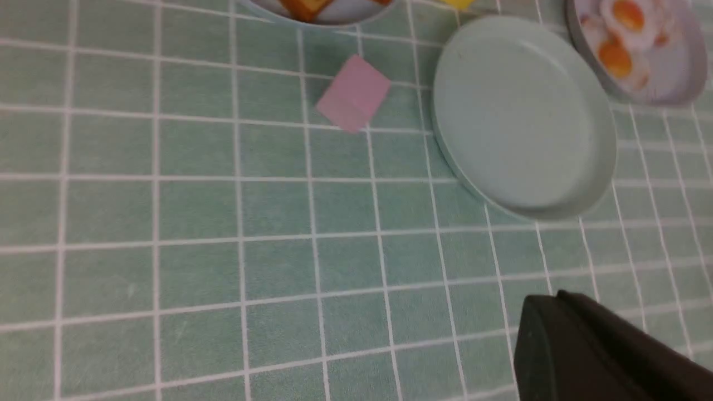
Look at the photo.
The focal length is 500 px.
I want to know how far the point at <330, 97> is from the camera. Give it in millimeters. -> ~332mm
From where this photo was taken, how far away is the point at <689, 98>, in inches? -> ~20.3in
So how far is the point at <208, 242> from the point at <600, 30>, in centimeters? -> ~43.9cm
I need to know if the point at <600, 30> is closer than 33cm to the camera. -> No
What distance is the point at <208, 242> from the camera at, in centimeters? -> ~30.0cm
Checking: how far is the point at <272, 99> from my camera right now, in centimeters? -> ~34.2cm
